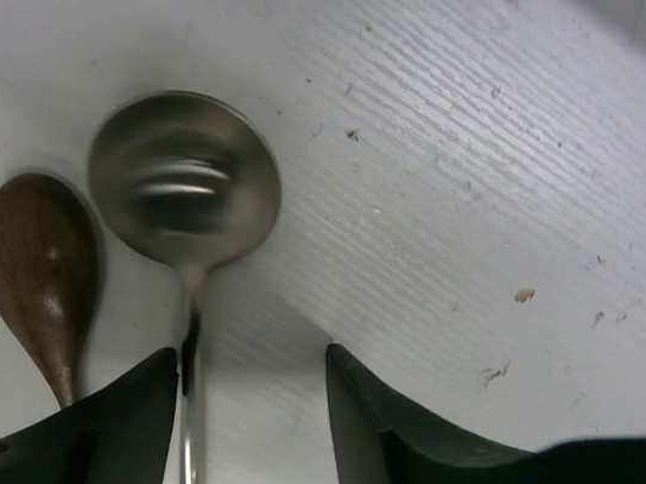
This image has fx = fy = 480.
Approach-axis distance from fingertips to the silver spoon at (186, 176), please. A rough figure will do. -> 2 cm.
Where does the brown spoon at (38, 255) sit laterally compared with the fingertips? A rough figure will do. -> Left by 6 cm.
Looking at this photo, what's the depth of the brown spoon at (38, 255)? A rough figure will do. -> 13 cm.
